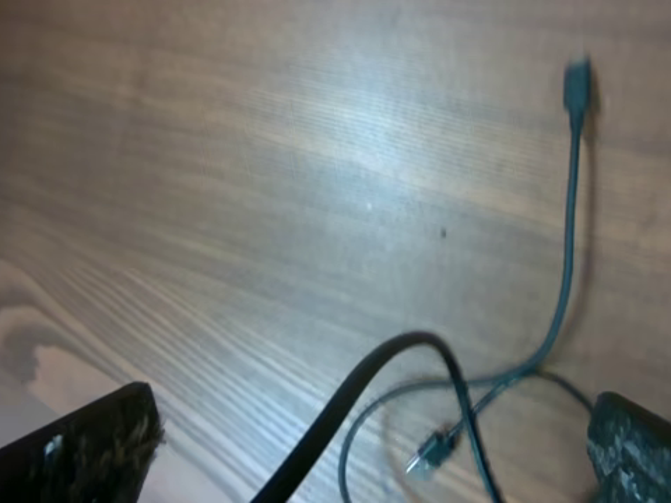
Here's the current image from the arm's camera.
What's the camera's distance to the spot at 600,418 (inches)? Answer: Looks like 3.4 in.
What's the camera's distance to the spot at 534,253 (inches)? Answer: Looks like 8.8 in.
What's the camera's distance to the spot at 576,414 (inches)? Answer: Looks like 8.3 in.
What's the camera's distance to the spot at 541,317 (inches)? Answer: Looks like 8.7 in.
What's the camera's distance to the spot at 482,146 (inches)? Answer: Looks like 9.4 in.
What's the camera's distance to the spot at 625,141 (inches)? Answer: Looks like 8.0 in.
